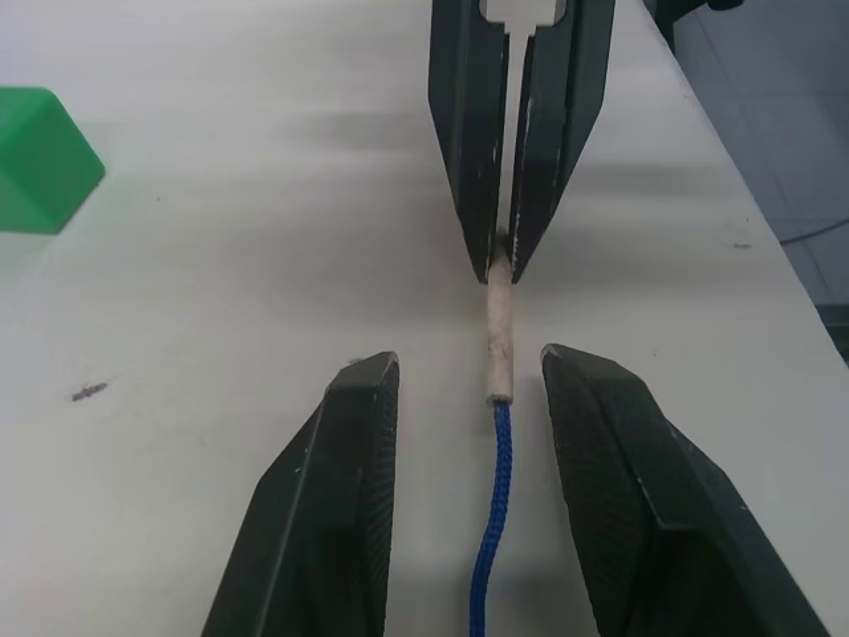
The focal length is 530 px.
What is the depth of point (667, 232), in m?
0.14
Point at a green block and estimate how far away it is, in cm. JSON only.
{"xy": [51, 169], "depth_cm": 14.6}
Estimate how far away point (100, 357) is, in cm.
12.5
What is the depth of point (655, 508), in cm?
5.8
